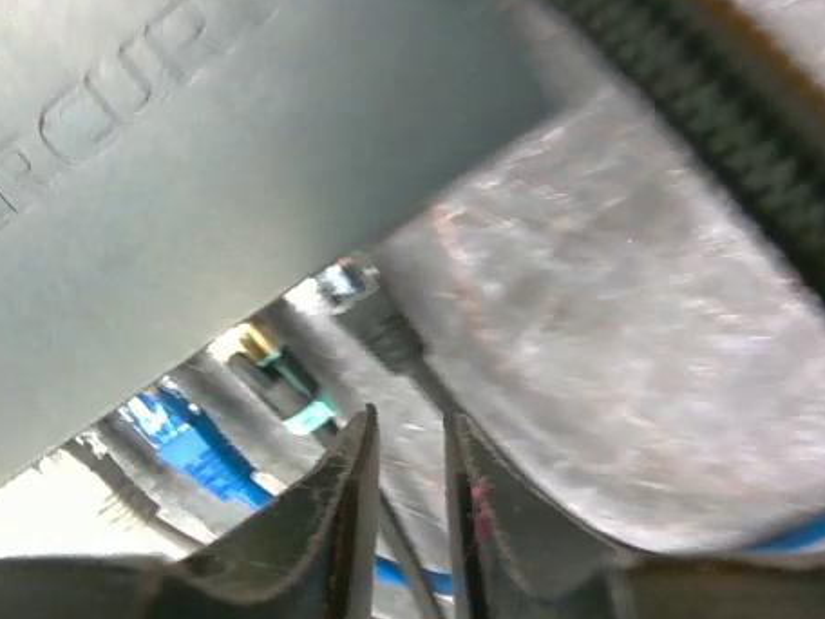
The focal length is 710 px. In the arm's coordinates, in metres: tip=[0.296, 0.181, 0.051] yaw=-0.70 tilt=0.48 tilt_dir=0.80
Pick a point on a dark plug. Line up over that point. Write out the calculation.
Dark plug: at (382, 326)
Going straight down, the gripper lands at: (407, 378)
Gap right in the image: about -0.006 m
Gap up in the image: about 0.015 m
Image right, in the arm's axes = (cos(yaw), sin(yaw)) = (cos(-0.70), sin(-0.70)) = (0.765, -0.644)
Image up, in the arm's axes = (-sin(yaw), cos(yaw)) = (0.644, 0.765)
Move = gap right * image right + gap up * image up = -0.006 * (0.765, -0.644) + 0.015 * (0.644, 0.765) = (0.005, 0.015) m
New position = tip + move = (0.296, 0.181) + (0.005, 0.015) = (0.301, 0.196) m
Distance to move = sqrt(0.005^2 + 0.015^2) = 0.016 m
Already lined up (within 0.02 m)? 0.016 < 0.02, so yes
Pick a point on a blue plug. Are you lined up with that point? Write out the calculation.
Blue plug: at (189, 440)
Going straight down, the gripper lands at: (407, 378)
Gap right in the image: about -0.054 m
Gap up in the image: about -0.014 m
Image right, in the arm's axes = (cos(yaw), sin(yaw)) = (cos(-0.70), sin(-0.70)) = (0.765, -0.644)
Image up, in the arm's axes = (-sin(yaw), cos(yaw)) = (0.644, 0.765)
Move = gap right * image right + gap up * image up = -0.054 * (0.765, -0.644) + (-0.014) * (0.644, 0.765) = (-0.050, 0.024) m
New position = tip + move = (0.296, 0.181) + (-0.050, 0.024) = (0.246, 0.205) m
Distance to move = sqrt((-0.050)^2 + 0.024^2) = 0.055 m
Lined up (within 0.02 m)? 0.055 >= 0.02, so no
